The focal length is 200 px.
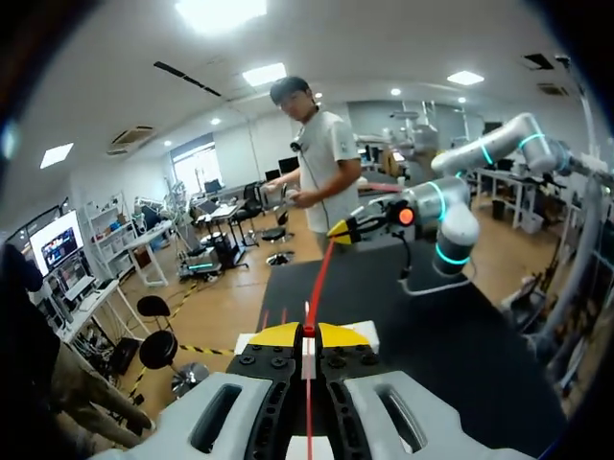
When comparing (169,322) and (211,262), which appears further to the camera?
(211,262)

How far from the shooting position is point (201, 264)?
2.368m

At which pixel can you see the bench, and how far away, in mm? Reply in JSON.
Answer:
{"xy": [460, 336], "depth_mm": 352}

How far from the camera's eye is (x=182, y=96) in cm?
199.6

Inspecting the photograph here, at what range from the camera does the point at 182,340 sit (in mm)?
1409

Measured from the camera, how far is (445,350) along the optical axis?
13.28 inches

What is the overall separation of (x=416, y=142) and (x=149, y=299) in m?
2.816

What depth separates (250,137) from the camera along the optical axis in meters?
4.534

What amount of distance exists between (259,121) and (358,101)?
2509 mm

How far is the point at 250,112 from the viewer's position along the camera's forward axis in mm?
3848

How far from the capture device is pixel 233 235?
3.152 meters

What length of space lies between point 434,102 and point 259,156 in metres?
4.946

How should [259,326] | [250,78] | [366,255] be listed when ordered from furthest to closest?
[250,78] > [366,255] > [259,326]

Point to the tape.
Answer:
(320, 274)

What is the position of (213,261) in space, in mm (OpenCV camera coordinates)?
(-1266, 318, 2402)

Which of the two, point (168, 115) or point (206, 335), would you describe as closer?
point (206, 335)

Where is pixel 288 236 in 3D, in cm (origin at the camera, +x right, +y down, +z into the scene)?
(-37.1, -0.5, 323.5)

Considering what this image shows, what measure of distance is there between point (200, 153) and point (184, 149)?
570 mm

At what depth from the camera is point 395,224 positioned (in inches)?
17.00
